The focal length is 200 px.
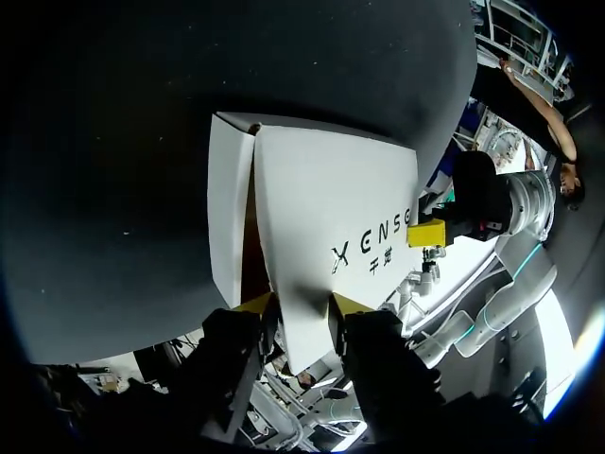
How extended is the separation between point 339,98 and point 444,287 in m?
5.49

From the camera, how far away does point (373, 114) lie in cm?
16.5

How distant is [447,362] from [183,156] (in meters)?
5.05

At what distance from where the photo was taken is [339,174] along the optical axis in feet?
0.33

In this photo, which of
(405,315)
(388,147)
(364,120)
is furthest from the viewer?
(405,315)

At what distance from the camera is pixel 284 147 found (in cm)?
7.4

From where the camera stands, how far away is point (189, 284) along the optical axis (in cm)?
14.9

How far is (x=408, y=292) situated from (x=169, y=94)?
1628 mm

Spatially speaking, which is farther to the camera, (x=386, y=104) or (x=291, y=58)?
(x=386, y=104)

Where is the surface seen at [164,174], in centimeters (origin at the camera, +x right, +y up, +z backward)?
(-7.4, 2.5, -8.5)

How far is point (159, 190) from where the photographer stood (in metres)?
0.09

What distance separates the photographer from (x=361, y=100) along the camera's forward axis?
14.3 cm

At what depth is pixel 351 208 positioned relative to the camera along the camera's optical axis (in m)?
0.12

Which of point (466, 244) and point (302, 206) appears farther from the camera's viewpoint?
point (466, 244)

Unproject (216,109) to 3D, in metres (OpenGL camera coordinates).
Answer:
(-0.045, 0.057, -0.082)

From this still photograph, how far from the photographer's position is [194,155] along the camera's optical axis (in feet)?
0.30

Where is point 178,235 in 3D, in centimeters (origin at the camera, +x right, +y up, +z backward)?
(-8.4, -0.9, -11.4)

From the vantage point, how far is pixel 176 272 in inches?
5.17

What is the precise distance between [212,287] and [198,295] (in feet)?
0.06

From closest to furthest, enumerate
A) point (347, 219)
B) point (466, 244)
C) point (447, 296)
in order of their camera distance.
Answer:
1. point (347, 219)
2. point (466, 244)
3. point (447, 296)

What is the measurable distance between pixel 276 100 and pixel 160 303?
0.617ft

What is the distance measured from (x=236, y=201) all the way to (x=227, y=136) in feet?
0.10
